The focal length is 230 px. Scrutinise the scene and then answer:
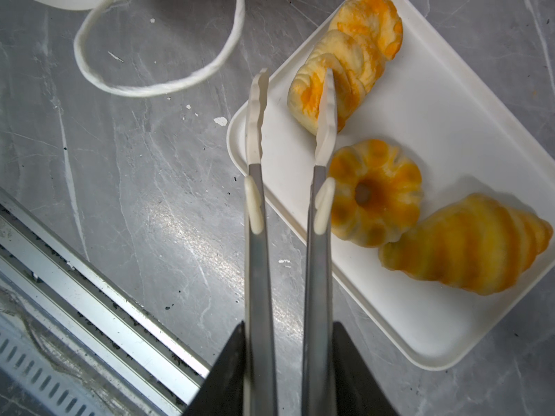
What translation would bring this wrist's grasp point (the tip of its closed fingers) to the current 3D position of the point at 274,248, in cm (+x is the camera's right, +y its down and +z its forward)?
(-0.6, -1.0, 14.2)

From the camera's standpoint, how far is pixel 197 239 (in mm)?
243

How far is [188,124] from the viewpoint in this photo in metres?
0.240

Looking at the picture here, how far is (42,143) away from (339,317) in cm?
34.7

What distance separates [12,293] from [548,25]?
595 millimetres

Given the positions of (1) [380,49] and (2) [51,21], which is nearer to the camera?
(1) [380,49]

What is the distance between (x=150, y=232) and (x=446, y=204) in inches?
11.74

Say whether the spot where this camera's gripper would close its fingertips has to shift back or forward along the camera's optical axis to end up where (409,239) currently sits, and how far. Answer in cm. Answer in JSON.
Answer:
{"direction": "forward", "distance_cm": 10.8}

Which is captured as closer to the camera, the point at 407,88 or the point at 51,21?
the point at 407,88

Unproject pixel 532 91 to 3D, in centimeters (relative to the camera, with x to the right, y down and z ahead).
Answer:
(25.8, -11.1, 21.9)

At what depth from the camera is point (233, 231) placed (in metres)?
0.240

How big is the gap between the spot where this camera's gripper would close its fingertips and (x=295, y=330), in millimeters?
160

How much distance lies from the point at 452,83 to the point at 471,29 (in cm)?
5.7

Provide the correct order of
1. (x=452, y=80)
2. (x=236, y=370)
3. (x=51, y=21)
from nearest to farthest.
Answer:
1. (x=236, y=370)
2. (x=452, y=80)
3. (x=51, y=21)

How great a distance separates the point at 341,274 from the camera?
0.761 ft

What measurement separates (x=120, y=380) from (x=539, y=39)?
530 mm

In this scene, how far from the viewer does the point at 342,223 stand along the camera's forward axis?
18.7 cm

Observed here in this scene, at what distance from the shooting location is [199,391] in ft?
0.206

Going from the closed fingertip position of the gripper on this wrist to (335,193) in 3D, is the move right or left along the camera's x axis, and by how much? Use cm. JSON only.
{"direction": "right", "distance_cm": 4.4}

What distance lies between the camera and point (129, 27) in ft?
0.793

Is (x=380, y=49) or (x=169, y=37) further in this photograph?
(x=169, y=37)

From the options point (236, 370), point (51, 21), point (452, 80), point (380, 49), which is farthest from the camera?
point (51, 21)

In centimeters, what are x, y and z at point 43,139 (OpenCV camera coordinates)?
(-24.0, -6.7, 25.0)

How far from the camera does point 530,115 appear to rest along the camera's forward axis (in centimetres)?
22.0

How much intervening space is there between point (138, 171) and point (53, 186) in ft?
0.293

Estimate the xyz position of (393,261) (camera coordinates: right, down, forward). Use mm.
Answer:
(105, 45, 209)

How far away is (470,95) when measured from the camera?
0.219m
